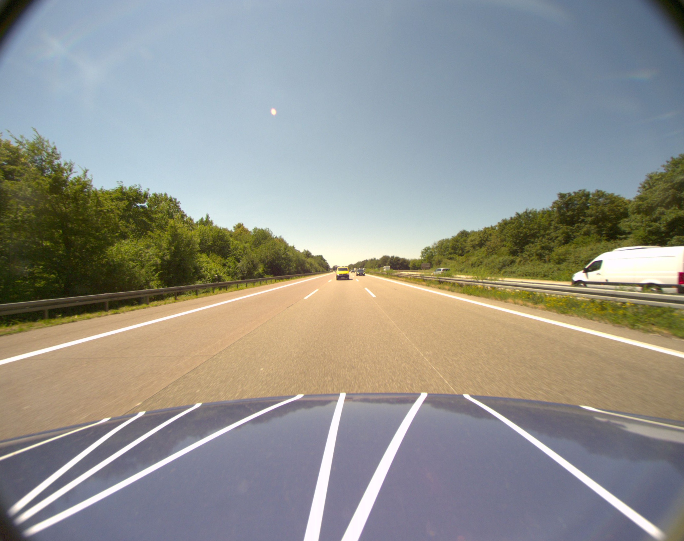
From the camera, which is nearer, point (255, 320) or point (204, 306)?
point (255, 320)

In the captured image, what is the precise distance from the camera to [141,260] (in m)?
17.6

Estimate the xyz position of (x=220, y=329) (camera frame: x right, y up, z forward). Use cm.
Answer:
(-356, -164, 698)

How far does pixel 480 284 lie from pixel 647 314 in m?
7.76

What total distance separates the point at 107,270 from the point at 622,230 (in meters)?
61.8

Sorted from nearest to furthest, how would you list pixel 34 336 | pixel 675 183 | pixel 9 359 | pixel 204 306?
pixel 9 359 < pixel 34 336 < pixel 204 306 < pixel 675 183

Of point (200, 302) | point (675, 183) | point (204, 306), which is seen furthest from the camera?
point (675, 183)

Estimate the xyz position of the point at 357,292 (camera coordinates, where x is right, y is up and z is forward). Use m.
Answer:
(0.94, -1.32, 16.35)

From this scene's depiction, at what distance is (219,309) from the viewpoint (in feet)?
35.2

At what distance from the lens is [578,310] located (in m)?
7.71

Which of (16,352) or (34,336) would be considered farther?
(34,336)

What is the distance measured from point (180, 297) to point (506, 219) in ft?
224

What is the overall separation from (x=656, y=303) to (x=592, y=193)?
153 ft

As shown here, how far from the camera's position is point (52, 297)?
10822mm

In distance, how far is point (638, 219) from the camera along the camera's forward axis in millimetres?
26791

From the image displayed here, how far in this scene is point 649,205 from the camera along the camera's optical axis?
25.8 meters

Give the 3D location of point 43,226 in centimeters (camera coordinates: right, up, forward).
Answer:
(-1416, 219, 1135)

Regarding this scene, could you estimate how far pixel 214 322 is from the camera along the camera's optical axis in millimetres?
7964

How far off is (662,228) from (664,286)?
70.5 ft

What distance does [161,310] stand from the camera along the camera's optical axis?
10.8 m

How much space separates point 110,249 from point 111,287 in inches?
100.0

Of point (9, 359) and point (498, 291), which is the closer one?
point (9, 359)

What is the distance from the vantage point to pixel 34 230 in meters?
10.5
